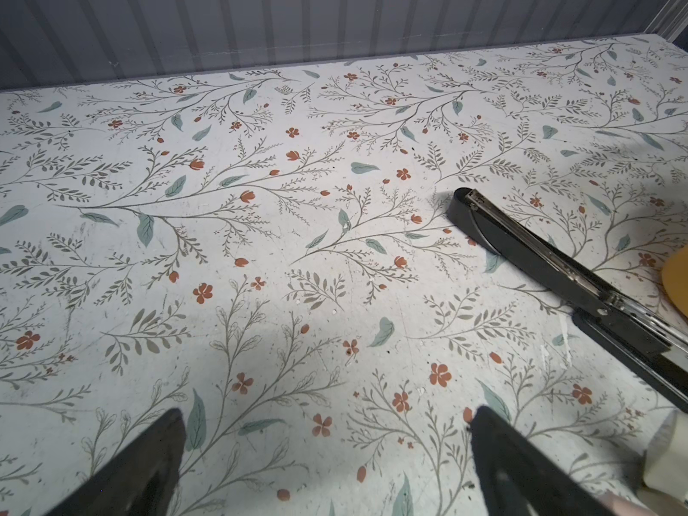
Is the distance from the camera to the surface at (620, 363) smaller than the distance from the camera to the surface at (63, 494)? nope
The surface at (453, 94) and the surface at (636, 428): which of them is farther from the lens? The surface at (453, 94) is further.
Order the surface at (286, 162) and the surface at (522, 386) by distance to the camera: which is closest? It looks like the surface at (522, 386) is nearer.
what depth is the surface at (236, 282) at 9.6in or so.
